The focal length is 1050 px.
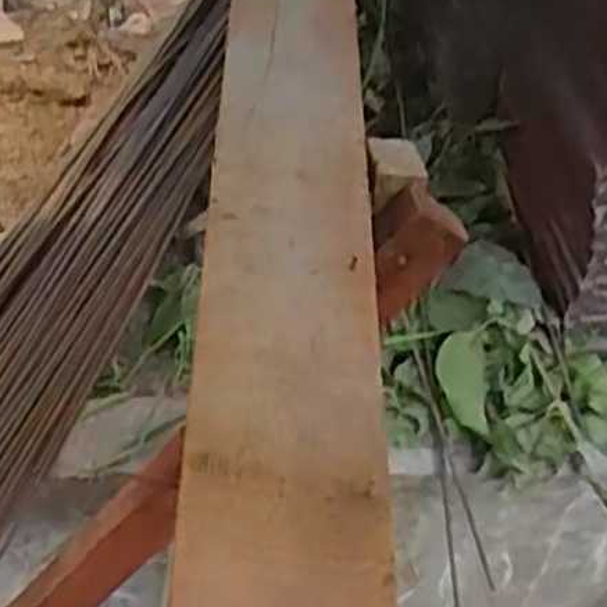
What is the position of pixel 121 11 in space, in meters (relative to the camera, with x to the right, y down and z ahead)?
(-0.325, -0.520, 1.874)

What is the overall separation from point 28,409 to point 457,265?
55.5cm

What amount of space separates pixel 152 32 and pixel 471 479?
102.9 centimetres

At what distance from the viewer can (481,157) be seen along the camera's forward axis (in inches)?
63.67

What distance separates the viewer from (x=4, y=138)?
5.018 ft

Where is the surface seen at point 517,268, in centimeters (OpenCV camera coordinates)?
(26.8, -4.3, 133.8)

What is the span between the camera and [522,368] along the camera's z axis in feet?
3.986

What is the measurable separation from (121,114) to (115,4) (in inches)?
15.98

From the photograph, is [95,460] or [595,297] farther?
[595,297]

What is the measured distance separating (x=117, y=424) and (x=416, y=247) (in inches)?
17.61

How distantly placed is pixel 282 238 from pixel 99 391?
0.505 m

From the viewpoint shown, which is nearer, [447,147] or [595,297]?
[595,297]

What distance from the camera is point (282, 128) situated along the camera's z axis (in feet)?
2.888

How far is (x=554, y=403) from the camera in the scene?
1.210 metres

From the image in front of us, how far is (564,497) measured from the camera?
3.915 feet

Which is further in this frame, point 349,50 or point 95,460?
point 95,460

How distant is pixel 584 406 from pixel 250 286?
2.101ft

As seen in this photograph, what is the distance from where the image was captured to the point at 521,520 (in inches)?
47.66

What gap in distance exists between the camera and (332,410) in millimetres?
628

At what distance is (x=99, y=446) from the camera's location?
1093mm

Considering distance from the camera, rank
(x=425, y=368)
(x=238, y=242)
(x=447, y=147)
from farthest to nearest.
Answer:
(x=447, y=147) → (x=425, y=368) → (x=238, y=242)

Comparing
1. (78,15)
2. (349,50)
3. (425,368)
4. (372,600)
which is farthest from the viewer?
(78,15)

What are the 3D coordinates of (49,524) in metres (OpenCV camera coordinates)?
(-0.275, 0.239, 1.110)
